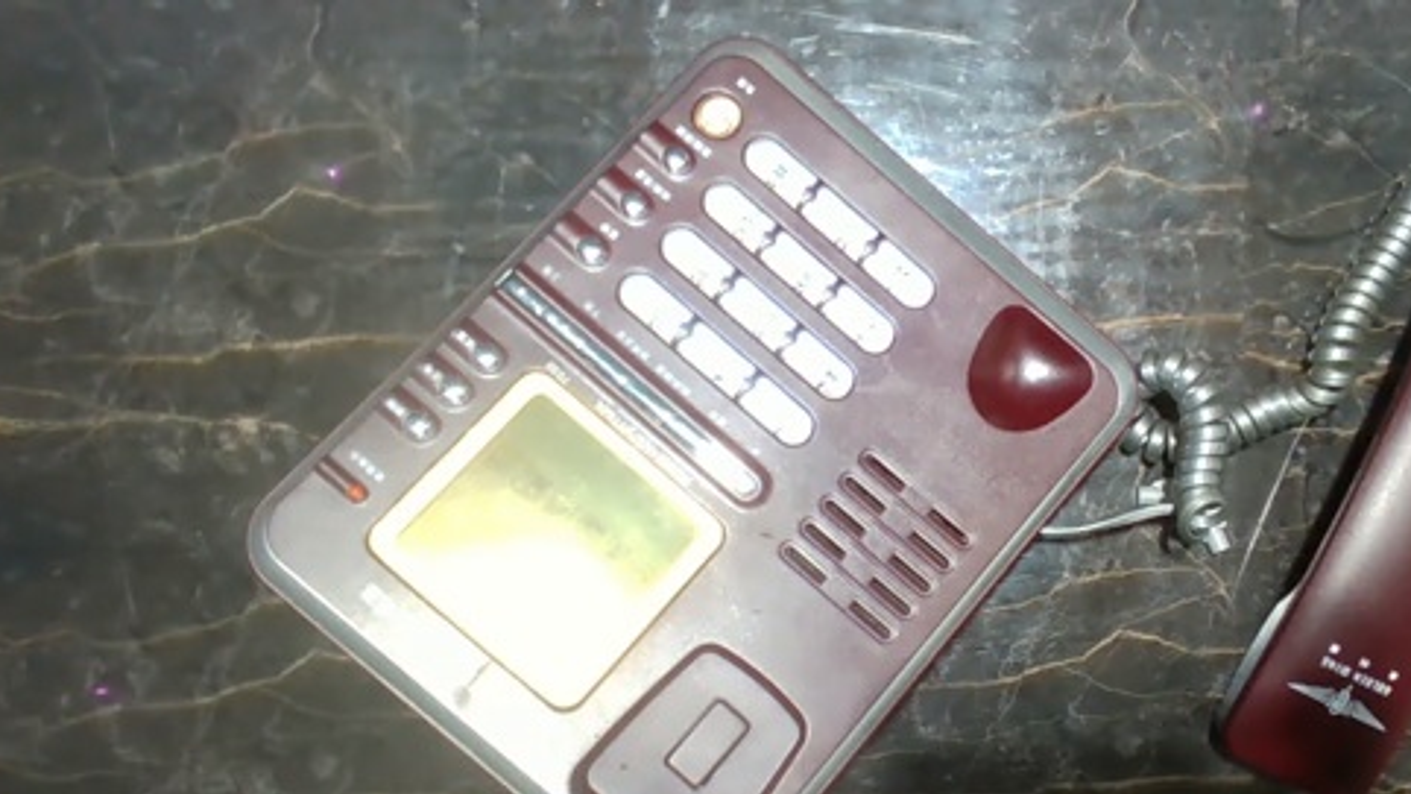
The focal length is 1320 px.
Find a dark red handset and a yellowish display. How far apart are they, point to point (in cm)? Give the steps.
Dark red handset: at (1356, 643), depth ≈ 38.9 cm
Yellowish display: at (548, 537), depth ≈ 36.7 cm
Offset across the image ≈ 23.3 cm
Depth offset = 38.9 - 36.7 = 2.2 cm
Straight-line distance = sqrt(offset across the image^2 + depth offset^2) = sqrt(23.3^2 + 2.2^2) = 23.4 cm
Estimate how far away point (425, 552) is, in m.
0.362
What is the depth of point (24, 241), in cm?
42.4
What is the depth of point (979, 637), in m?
0.424
